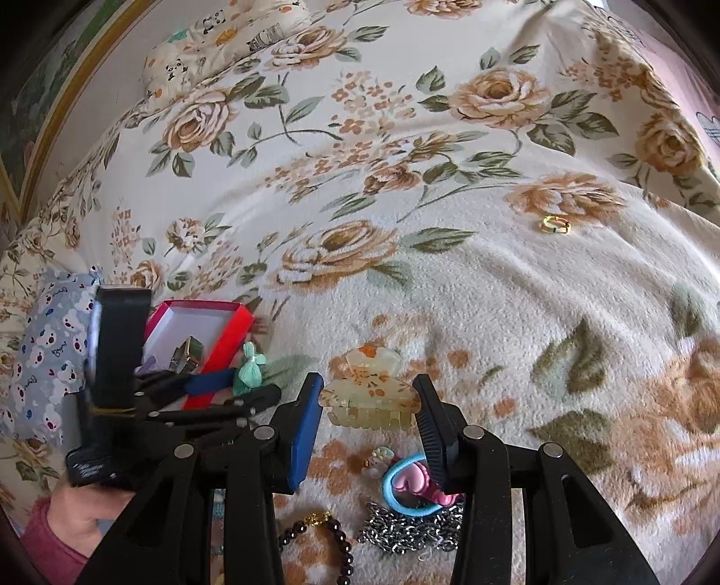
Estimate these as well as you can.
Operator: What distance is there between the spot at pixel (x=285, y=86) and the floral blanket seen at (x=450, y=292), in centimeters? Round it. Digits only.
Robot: 48
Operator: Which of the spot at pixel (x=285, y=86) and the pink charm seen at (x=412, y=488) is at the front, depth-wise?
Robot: pink charm seen at (x=412, y=488)
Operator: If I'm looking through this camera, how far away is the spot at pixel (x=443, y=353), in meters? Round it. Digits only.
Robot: 0.18
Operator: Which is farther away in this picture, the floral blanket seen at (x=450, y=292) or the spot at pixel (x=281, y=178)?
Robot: spot at pixel (x=281, y=178)
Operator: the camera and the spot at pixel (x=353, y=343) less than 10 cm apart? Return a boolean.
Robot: false
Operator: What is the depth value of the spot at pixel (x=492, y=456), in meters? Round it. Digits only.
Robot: 0.06
